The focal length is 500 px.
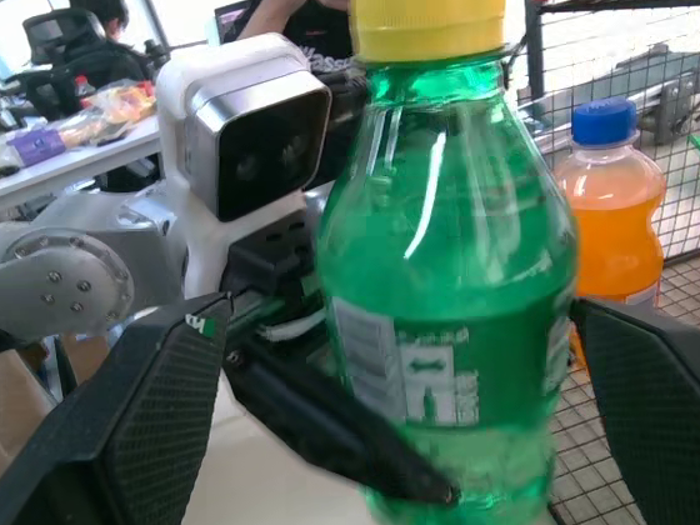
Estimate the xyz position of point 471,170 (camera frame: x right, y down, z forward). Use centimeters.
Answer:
(2.4, -1.8, 9.8)

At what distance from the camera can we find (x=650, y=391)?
2.83 inches

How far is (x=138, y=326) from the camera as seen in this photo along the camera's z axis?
0.077 meters

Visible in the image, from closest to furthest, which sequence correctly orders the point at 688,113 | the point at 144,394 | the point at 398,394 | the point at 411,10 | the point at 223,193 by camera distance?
the point at 144,394
the point at 411,10
the point at 398,394
the point at 223,193
the point at 688,113

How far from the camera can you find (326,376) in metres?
0.132

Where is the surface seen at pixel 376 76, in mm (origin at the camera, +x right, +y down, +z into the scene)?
(6, -38, 102)

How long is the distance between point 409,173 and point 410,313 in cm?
2.9

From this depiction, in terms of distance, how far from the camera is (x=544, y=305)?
0.101 metres

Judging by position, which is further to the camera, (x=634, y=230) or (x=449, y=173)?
(x=634, y=230)

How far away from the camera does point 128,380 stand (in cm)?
6.4

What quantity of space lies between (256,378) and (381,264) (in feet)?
0.197

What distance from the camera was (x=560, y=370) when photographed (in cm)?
11.6

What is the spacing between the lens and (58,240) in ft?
0.694

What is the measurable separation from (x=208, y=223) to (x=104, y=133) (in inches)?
49.69

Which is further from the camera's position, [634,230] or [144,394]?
[634,230]

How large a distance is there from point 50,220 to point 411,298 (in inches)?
7.55

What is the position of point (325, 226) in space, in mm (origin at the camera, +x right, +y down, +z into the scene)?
(-6, -9, 122)

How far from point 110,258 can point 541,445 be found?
0.603 ft

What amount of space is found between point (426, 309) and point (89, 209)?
0.187 m

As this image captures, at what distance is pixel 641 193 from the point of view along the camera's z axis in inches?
9.32

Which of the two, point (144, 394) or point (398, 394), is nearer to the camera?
point (144, 394)

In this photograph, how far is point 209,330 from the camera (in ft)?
0.292

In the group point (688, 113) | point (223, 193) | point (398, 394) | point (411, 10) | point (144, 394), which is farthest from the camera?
point (688, 113)
